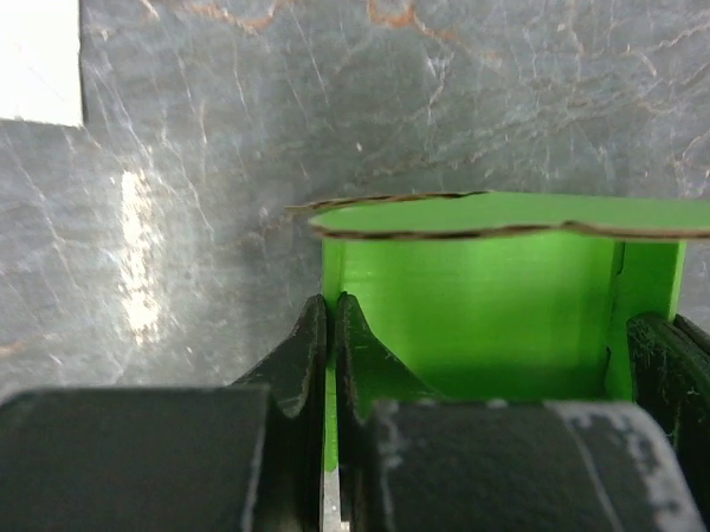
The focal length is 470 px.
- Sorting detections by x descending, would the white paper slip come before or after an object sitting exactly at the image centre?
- after
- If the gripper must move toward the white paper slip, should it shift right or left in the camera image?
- left
